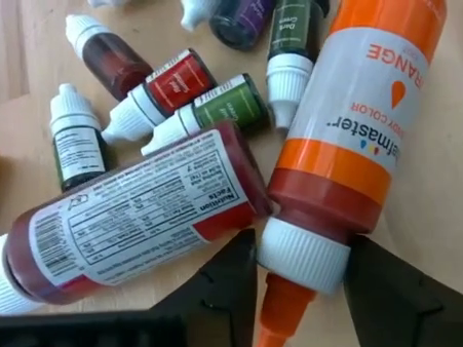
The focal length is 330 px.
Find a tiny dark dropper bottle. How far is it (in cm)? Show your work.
Position in the image: (119, 67)
Edges: (87, 67), (117, 36)
Apparent size = √((117 - 87)² + (67 - 36)²) = 43 px
Actual size ≈ 1.7 cm
Depth = focal length · actual size / apparent size = 330 · 1.7 / 43 = 13.0 cm
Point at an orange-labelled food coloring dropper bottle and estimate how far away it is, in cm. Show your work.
Position in the image: (331, 179)
Edges: (280, 155), (386, 194)
Apparent size = √((386 - 280)² + (194 - 155)²) = 113 px
Actual size ≈ 3.2 cm
Depth = focal length · actual size / apparent size = 330 · 3.2 / 113 = 9.3 cm
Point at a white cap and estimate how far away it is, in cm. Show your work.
Position in the image: (299, 255)
Edges: (260, 240), (343, 273)
Apparent size = √((343 - 260)² + (273 - 240)²) = 89 px
Actual size ≈ 2.5 cm
Depth = focal length · actual size / apparent size = 330 · 2.5 / 89 = 9.3 cm
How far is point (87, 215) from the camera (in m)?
0.093
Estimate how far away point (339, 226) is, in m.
0.089
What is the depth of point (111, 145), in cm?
13.6
